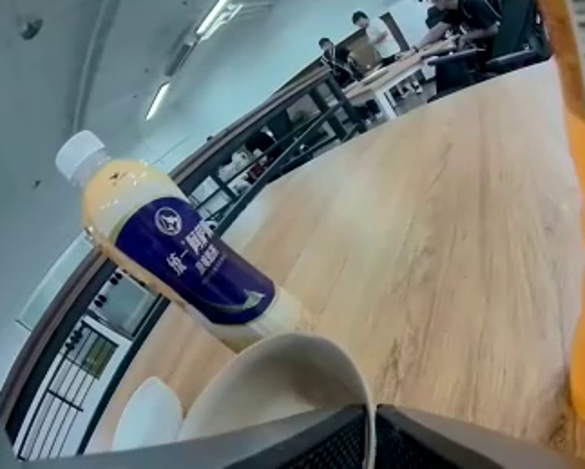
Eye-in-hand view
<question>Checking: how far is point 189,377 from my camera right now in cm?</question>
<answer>33.4 cm.</answer>
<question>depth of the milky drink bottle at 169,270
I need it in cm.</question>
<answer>17.7 cm.</answer>
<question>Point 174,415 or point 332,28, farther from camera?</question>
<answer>Point 332,28.</answer>
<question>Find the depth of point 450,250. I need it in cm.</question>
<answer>18.7 cm.</answer>
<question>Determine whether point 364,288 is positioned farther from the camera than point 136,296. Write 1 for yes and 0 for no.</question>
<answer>0</answer>
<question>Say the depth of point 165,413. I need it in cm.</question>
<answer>23.7 cm.</answer>
